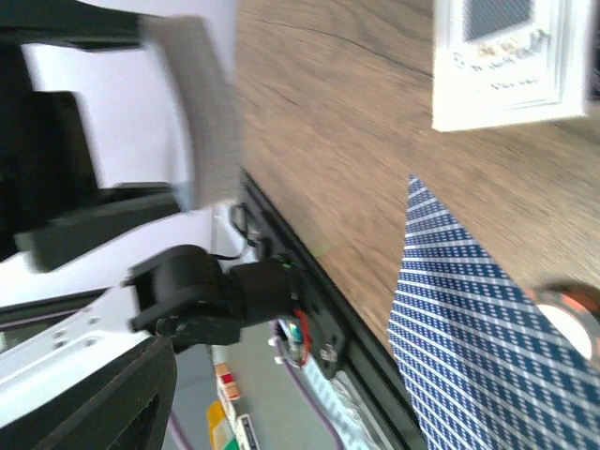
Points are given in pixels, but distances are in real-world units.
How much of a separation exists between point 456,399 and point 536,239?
0.364ft

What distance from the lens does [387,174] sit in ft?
0.79

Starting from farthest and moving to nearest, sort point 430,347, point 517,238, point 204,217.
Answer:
point 204,217, point 517,238, point 430,347

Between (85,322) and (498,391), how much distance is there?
32.2 cm

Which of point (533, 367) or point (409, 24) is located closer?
point (533, 367)

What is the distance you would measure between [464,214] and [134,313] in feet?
0.84

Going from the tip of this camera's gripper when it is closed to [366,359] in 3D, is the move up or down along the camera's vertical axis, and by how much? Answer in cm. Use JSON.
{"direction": "down", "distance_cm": 7.3}

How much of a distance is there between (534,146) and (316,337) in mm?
251

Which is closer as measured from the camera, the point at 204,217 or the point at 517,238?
the point at 517,238

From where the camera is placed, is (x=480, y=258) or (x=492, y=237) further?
(x=492, y=237)

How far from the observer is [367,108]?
0.25m

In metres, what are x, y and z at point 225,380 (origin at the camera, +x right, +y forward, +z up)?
(-0.140, 0.701, -0.299)

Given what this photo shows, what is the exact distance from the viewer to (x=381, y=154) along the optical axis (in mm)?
245

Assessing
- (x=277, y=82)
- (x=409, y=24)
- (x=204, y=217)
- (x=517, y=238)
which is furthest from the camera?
(x=204, y=217)

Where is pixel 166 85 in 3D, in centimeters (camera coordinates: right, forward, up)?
(-4.0, 11.1, 4.3)

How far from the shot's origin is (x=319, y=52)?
0.29m

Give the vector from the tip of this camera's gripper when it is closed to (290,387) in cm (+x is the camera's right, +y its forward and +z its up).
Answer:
(-1.1, 35.1, -16.5)

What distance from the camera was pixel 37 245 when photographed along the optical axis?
141 millimetres

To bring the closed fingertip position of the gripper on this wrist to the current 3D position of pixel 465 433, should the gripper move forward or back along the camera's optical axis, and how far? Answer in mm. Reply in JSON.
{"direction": "back", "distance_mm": 17}

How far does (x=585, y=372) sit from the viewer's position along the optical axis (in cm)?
5.3

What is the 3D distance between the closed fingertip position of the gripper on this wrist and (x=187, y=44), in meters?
0.10

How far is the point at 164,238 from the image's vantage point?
0.66 meters

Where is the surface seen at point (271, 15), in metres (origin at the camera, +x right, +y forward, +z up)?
(-0.026, 0.358, 0.207)

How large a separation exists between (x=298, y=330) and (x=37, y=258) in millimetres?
268

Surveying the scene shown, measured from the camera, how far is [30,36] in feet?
0.41

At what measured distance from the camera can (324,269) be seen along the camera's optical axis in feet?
1.09

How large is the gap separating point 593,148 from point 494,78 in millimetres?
46
